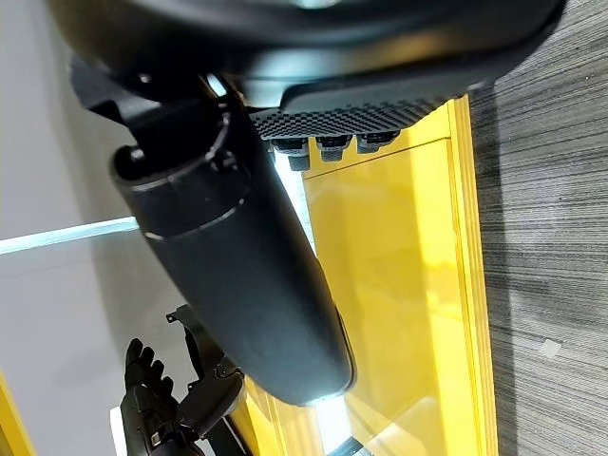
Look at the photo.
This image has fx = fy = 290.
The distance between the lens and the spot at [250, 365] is 84 millimetres.
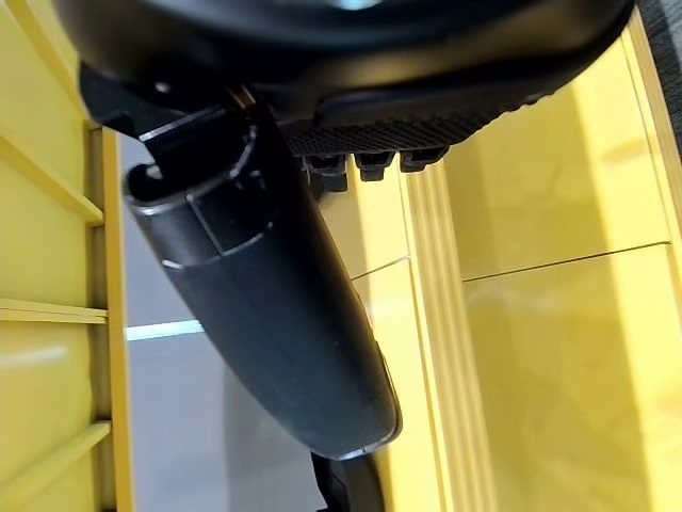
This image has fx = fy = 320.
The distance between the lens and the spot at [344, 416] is 87 millimetres.
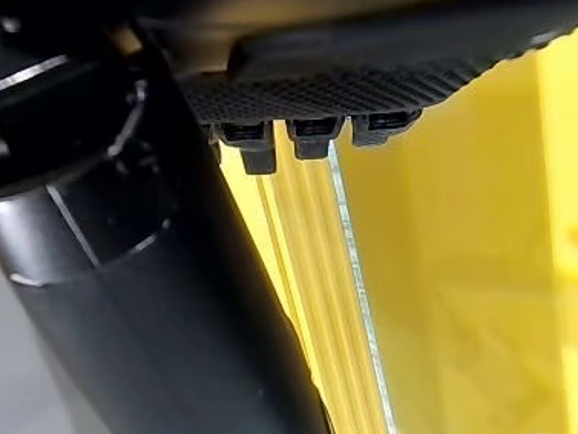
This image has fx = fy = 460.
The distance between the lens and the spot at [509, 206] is 595 millimetres.
